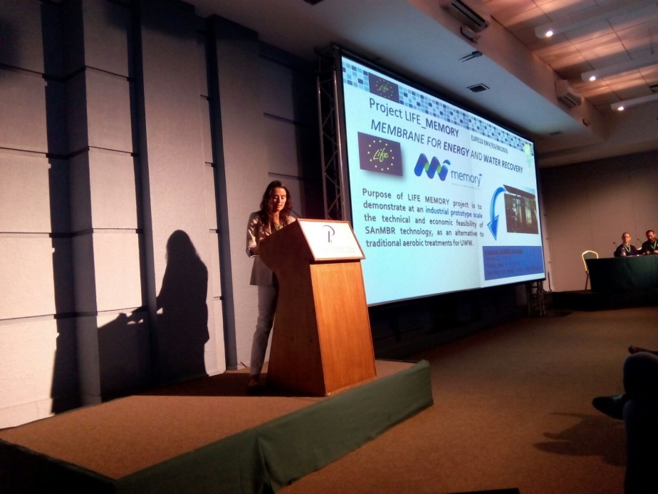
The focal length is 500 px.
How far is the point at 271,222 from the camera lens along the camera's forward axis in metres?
2.85

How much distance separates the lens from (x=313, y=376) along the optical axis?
2424 millimetres

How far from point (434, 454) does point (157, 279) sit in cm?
191

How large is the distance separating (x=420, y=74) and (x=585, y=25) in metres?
1.85

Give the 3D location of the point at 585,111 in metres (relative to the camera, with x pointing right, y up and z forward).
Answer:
(4.30, 2.27, 8.41)

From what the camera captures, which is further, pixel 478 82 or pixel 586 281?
pixel 586 281

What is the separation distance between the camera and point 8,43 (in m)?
2.81

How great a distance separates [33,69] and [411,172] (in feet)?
10.4

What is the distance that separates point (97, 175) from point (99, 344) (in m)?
0.98

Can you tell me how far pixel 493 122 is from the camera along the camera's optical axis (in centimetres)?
675

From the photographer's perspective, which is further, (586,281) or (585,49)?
(586,281)

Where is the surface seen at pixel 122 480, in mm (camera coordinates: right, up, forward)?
(-595, -671, 1438)

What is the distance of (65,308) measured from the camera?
9.71 feet

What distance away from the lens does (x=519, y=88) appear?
617 cm

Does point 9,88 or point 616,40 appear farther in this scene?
point 616,40

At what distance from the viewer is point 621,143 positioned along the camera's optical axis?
9344mm

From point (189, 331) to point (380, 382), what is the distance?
1.37 m

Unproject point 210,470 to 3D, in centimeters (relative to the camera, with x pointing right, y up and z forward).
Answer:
(-41, -77, 172)

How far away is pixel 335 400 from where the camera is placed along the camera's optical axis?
2.31 metres

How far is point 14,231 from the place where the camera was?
2.75 meters

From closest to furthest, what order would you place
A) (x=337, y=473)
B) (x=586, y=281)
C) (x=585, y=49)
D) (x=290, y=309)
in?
(x=337, y=473), (x=290, y=309), (x=585, y=49), (x=586, y=281)

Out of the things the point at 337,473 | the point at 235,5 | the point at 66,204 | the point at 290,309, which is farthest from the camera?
the point at 235,5

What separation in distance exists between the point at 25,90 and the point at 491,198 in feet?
16.8
